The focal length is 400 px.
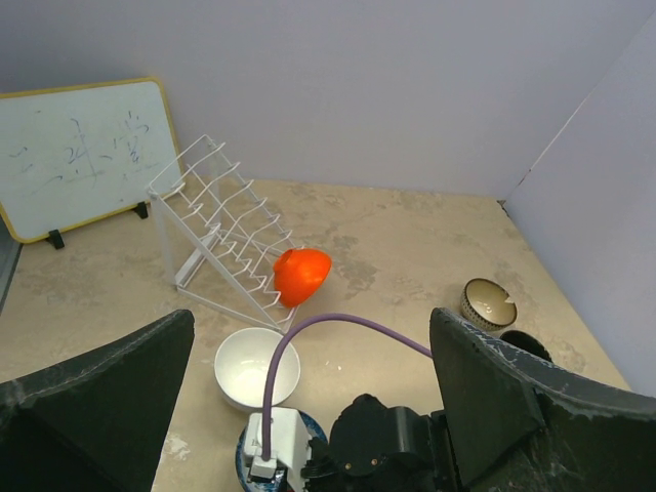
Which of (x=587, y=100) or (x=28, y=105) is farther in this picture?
(x=587, y=100)

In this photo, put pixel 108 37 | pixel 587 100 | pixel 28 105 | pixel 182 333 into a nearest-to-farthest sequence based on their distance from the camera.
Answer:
pixel 182 333
pixel 28 105
pixel 108 37
pixel 587 100

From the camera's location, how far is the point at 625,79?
2.892ft

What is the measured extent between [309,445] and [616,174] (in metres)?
0.91

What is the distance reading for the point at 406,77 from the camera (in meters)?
0.82

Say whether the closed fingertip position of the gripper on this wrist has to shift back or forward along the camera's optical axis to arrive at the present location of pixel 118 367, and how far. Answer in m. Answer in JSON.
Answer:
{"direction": "back", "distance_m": 0.051}

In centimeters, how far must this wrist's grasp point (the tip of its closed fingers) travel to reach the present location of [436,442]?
23.4

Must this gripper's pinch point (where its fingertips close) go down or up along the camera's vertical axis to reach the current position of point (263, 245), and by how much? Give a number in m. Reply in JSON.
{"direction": "up", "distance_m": 0.033}

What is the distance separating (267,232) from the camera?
810 mm

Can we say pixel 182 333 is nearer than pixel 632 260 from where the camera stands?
Yes

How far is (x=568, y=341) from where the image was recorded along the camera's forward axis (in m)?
0.85

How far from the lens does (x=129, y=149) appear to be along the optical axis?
69.8 centimetres

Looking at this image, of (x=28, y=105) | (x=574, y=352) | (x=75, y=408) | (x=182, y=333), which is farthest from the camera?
(x=574, y=352)

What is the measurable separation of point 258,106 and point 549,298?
0.79m

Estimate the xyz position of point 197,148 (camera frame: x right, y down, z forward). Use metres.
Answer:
(-0.284, -0.212, 0.831)

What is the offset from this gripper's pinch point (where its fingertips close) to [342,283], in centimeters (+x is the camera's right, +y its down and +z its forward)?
(2.7, 4.1, 62.7)

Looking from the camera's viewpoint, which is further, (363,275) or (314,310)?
(363,275)

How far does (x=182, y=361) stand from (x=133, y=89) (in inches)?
27.11

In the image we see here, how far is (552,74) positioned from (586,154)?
0.22m

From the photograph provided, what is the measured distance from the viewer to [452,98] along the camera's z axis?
34.95 inches

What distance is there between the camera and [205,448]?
51.7 cm

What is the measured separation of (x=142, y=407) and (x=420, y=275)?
2.574 ft

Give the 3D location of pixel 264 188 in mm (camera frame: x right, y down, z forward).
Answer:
(-154, -138, 899)

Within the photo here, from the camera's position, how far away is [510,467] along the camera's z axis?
0.265 feet

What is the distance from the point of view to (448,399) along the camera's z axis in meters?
0.12

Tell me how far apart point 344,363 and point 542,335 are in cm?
46.3

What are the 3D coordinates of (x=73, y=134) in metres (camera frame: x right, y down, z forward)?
(-0.413, -0.182, 0.626)
